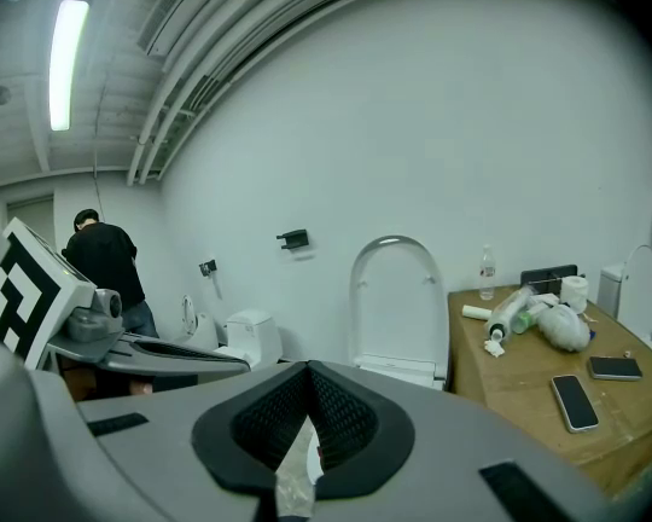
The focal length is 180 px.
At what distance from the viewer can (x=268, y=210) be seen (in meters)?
1.179

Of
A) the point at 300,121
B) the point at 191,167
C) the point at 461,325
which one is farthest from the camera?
the point at 191,167

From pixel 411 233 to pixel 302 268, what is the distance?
26.00 inches

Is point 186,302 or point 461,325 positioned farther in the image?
point 186,302

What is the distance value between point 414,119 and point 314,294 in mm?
1100

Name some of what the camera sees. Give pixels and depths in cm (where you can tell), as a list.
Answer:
- seat (400, 299): 65.4 cm
- person (104, 262)

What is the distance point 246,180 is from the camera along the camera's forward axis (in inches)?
47.93

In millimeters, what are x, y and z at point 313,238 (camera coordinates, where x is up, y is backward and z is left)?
(133, -1072, 74)

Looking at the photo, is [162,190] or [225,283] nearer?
[225,283]

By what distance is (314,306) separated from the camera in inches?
45.38

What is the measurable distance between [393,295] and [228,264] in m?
1.383

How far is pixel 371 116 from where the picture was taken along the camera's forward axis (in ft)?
2.606

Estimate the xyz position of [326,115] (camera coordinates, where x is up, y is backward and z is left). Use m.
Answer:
(0.820, -0.886, -0.017)

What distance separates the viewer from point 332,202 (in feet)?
3.213

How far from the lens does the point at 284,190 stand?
109.5 cm

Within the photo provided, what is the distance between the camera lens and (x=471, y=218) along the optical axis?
2.285 ft

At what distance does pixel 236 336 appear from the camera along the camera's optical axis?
3.682 ft

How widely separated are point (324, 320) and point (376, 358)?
0.508 metres
